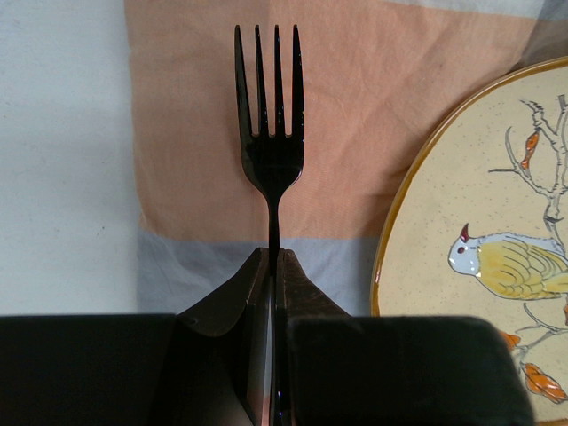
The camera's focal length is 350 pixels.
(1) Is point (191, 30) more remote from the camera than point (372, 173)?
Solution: Nope.
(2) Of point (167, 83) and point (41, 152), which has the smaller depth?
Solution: point (167, 83)
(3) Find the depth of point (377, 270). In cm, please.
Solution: 16.1
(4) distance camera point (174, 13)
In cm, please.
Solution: 12.1
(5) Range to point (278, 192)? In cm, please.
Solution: 13.2
